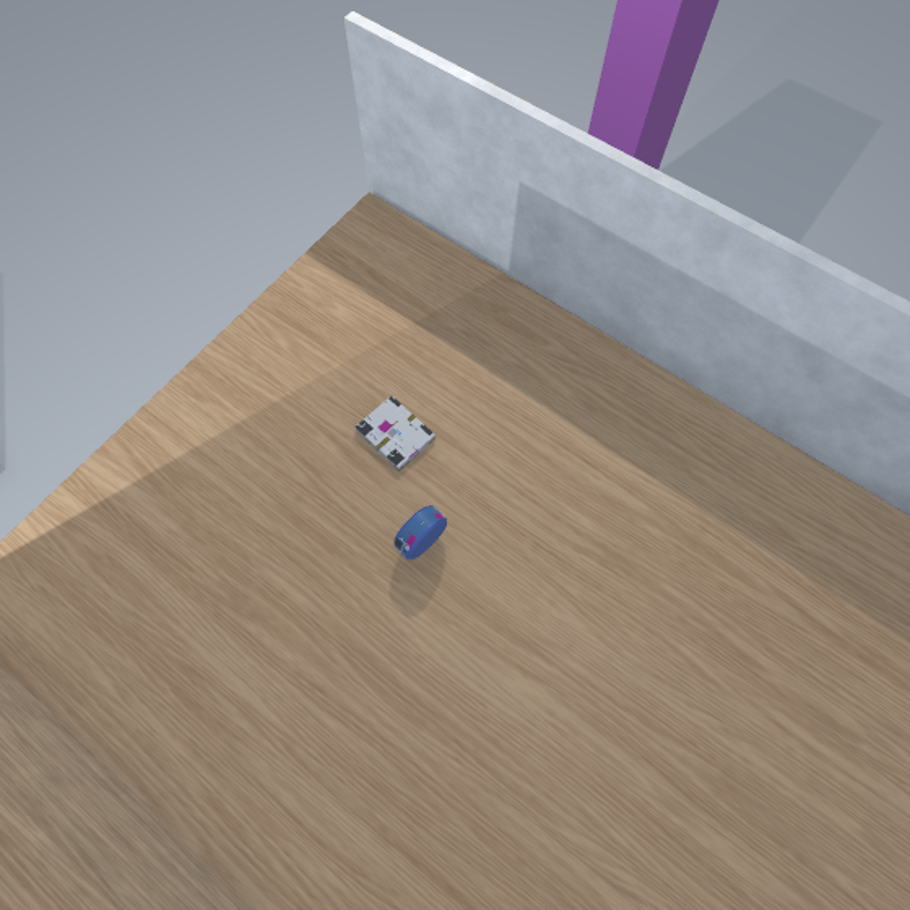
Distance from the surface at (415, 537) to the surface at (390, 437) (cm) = 20
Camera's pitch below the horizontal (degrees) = 67
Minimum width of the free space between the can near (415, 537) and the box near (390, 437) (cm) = 9
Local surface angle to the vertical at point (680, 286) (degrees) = 0
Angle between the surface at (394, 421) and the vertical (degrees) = 90
